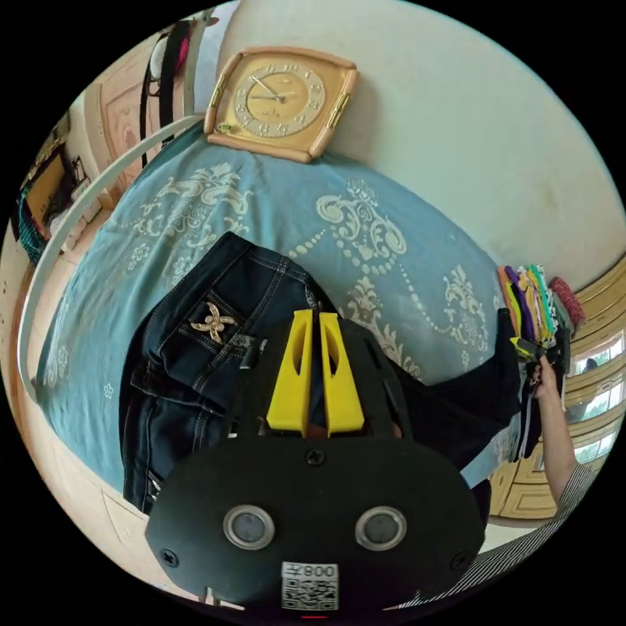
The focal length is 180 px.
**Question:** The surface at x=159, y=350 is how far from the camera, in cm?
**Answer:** Approximately 20.2 cm.

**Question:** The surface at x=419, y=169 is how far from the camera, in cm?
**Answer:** Approximately 58.3 cm.

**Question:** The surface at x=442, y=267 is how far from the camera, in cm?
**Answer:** Approximately 55.4 cm.

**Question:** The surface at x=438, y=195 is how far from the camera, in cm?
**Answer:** Approximately 66.0 cm.

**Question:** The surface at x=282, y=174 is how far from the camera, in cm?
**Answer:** Approximately 46.3 cm.

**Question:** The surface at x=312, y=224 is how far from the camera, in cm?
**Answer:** Approximately 43.0 cm.

